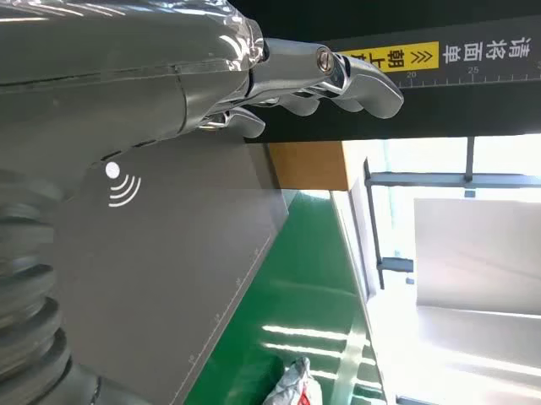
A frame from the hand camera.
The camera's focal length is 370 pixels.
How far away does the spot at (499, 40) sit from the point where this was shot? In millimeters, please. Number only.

262

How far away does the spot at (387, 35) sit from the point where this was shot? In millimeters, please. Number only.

297

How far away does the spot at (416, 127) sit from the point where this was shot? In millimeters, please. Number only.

336

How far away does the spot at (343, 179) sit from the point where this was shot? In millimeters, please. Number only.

501

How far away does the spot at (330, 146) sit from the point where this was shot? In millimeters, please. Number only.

482

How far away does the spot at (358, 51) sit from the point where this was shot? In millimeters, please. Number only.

316

